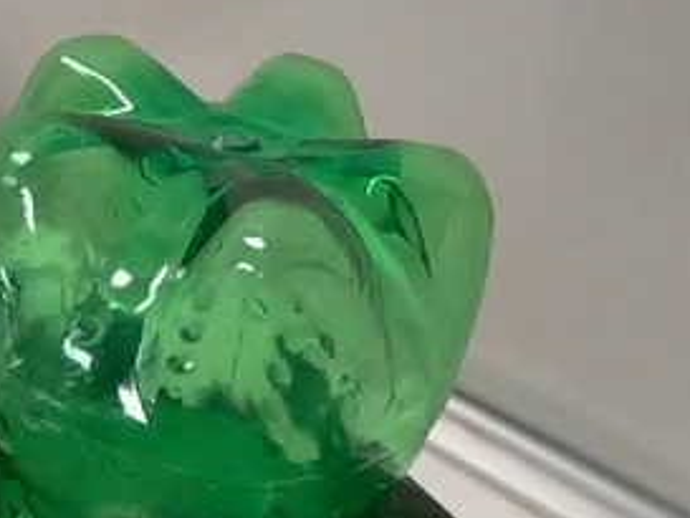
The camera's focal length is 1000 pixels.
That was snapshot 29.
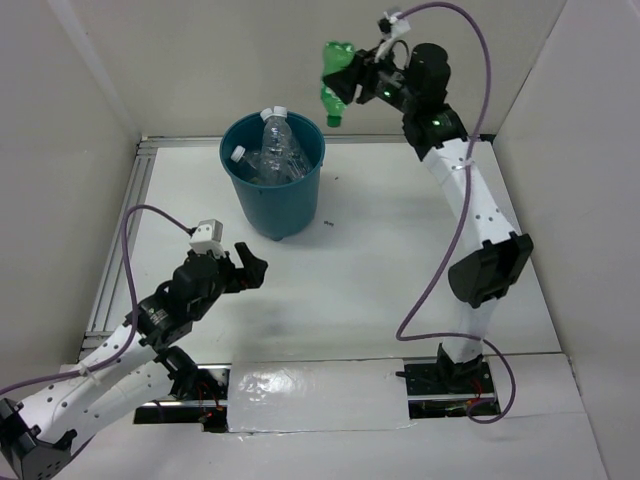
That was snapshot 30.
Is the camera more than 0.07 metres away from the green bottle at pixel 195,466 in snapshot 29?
Yes.
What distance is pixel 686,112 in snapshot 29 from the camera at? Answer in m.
~0.420 metres.
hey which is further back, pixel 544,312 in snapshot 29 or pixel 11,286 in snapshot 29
Pixel 544,312 in snapshot 29.
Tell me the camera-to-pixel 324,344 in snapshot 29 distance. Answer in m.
~0.105 metres.
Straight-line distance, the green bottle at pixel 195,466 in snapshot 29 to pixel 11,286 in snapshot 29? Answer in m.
~0.027 metres.
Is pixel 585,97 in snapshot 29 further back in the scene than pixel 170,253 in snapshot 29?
Yes.
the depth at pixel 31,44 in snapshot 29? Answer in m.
~0.737 metres.
